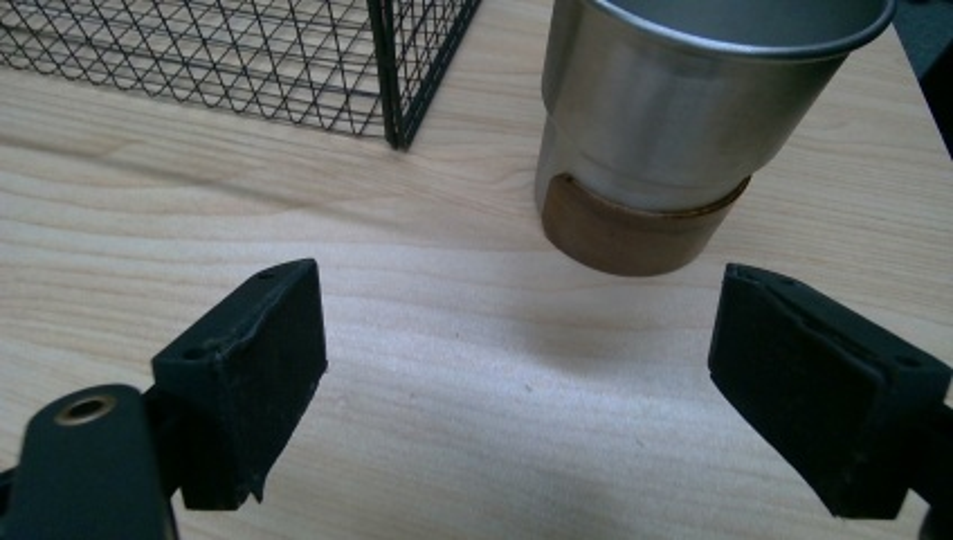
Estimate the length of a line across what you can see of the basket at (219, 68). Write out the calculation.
Actual span ≈ 17.7 cm
Edge pixels: (41, 74), (443, 74)
Apparent span = 443 - 41 = 402 px
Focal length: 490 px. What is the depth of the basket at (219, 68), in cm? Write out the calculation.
Distance from the camera = focal length * actual span / apparent span = 490 * 17.7 / 402 = 21.6 cm
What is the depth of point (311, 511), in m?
0.123
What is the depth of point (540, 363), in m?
0.147
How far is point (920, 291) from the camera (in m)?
0.167
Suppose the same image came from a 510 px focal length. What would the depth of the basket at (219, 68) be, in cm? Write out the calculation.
Distance from the camera = focal length * actual span / apparent span = 510 * 17.7 / 402 = 22.5 cm
